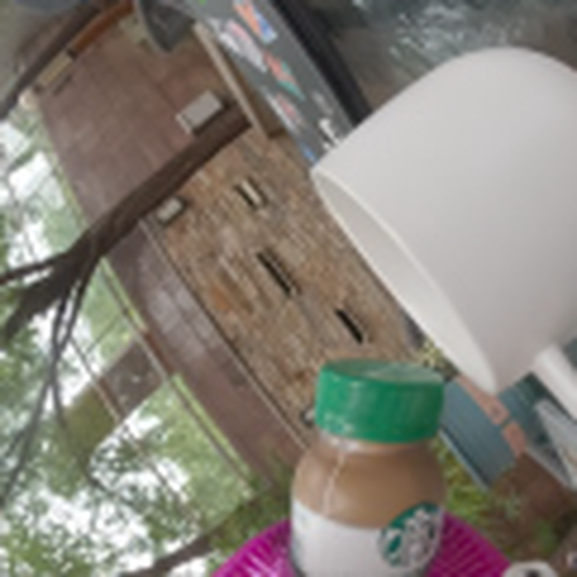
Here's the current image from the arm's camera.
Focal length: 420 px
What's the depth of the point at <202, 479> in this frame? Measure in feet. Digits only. 11.8
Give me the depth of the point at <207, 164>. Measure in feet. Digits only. 13.0
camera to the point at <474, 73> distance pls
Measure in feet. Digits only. 0.4
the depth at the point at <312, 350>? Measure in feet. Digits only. 11.4
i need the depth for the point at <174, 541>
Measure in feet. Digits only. 11.1
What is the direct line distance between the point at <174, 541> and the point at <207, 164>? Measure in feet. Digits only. 11.9
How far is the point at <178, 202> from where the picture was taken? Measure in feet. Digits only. 13.0
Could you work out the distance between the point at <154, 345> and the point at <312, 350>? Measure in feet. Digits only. 5.2
